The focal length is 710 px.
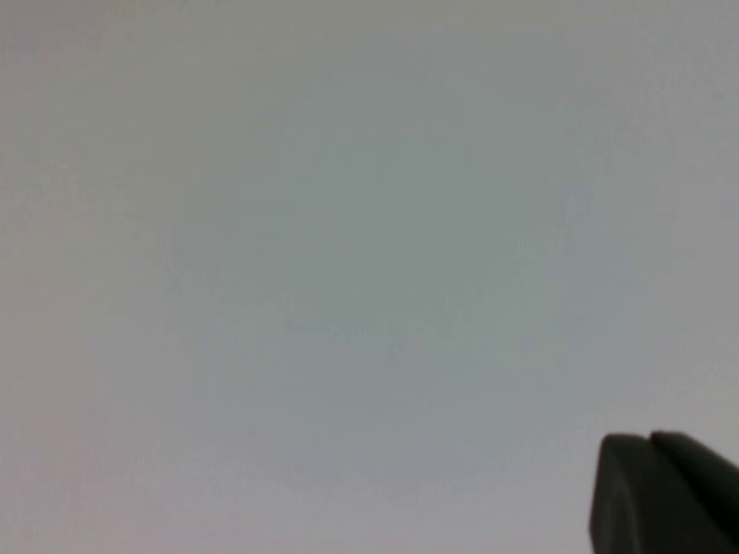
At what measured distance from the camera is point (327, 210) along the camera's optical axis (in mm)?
430

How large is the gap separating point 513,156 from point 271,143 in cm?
14.4

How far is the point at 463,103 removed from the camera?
41.6 cm

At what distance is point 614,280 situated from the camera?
0.425 metres

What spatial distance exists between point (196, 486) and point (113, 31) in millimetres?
289

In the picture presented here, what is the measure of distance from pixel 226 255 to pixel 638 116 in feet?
0.843

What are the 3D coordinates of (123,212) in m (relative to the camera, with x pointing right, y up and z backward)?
(-0.153, 0.040, -0.440)

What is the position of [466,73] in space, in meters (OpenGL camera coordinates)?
(0.056, 0.118, -0.415)

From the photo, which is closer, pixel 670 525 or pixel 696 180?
pixel 670 525

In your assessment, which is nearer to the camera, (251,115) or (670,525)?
(670,525)

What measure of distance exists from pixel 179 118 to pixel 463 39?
174 millimetres

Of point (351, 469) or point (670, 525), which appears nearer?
point (670, 525)

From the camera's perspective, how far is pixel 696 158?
41.3 centimetres

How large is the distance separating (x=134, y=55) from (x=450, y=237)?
0.714 ft

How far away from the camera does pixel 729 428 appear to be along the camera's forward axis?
43.2cm

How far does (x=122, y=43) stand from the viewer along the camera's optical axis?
425mm

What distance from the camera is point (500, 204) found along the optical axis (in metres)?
0.422

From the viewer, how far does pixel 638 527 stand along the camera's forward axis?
0.087m

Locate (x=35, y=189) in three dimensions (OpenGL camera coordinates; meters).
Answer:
(-0.208, 0.055, -0.442)

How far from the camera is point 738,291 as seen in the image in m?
0.421

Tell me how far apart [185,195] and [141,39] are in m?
0.094
